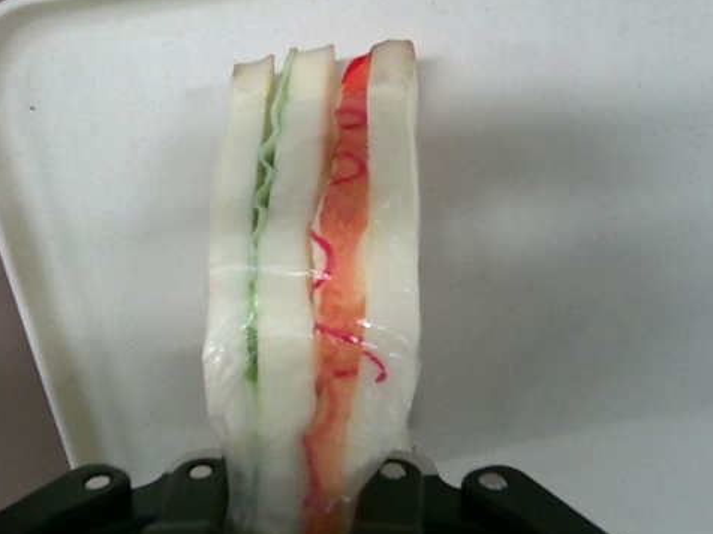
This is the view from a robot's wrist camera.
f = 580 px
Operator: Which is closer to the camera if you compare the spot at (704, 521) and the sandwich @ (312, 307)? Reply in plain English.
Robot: Of the spot at (704, 521) and the sandwich @ (312, 307), the one in front from the camera's view is the sandwich @ (312, 307).
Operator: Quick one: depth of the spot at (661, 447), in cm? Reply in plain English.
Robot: The spot at (661, 447) lies at roughly 22.1 centimetres from the camera.
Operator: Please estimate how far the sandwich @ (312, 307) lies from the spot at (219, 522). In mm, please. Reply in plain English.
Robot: Straight-line distance, the sandwich @ (312, 307) to the spot at (219, 522): 44 millimetres.
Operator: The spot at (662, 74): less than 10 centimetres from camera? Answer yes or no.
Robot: no
